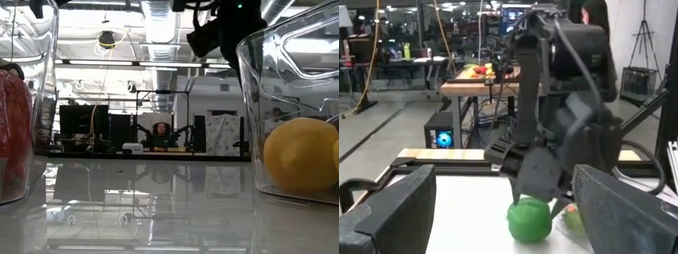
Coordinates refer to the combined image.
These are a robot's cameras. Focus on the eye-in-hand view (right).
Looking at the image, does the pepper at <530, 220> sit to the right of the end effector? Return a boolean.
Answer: true
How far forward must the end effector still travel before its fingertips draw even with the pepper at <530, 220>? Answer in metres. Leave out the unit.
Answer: 0.332
